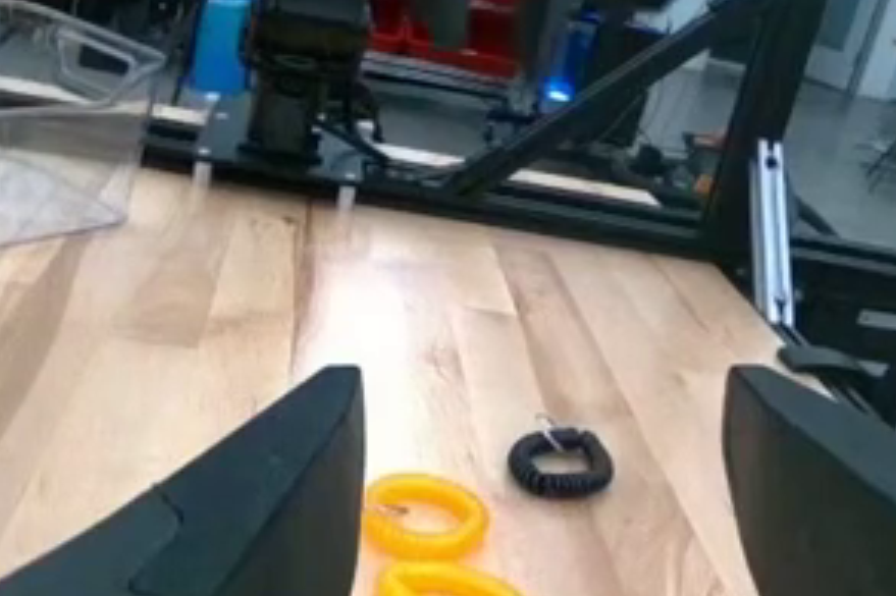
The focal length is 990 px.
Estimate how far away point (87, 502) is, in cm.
37.3
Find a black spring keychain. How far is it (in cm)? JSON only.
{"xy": [558, 438], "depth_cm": 48.0}
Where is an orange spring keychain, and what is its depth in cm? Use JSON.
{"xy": [402, 490], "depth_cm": 42.2}
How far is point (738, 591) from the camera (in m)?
0.409
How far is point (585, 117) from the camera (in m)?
0.803
